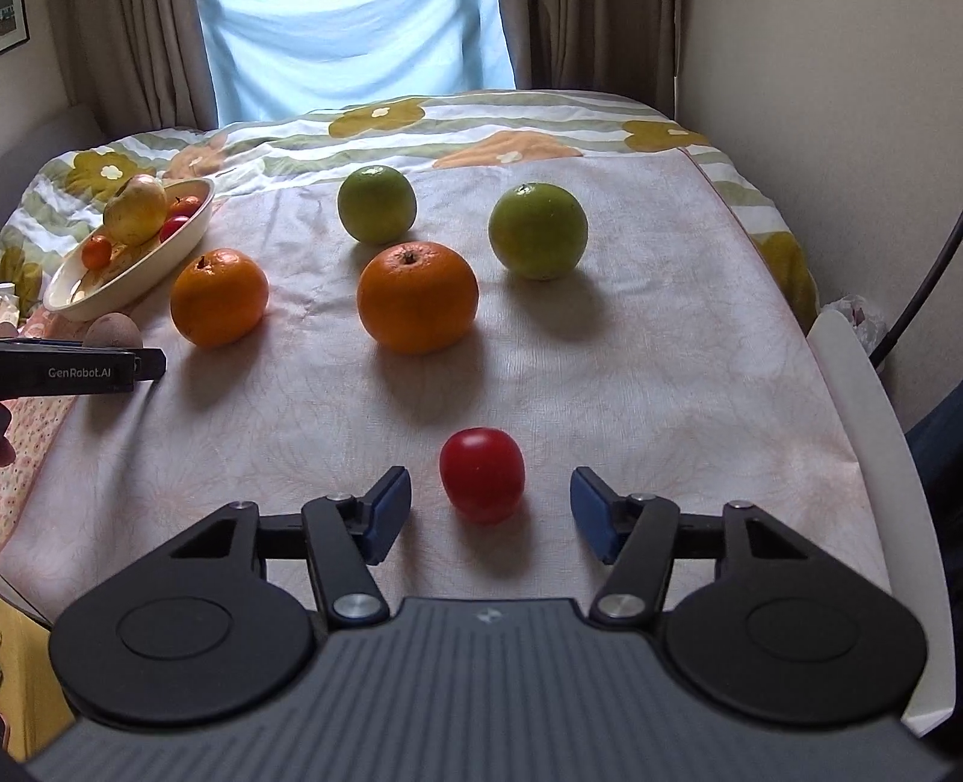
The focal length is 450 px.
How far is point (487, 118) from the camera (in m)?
0.958
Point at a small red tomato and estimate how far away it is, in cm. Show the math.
Location: (481, 472)
Endpoints: (482, 427), (482, 525)
Size in pixels = 525 - 427 = 98 px
Actual size ~ 3.5 cm
Depth = focal length * actual size / size in pixels = 450 * 3.5 / 98 = 16.1 cm
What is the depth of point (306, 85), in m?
1.312
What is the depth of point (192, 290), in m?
0.203
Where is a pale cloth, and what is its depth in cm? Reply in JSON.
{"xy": [632, 373], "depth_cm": 20.1}
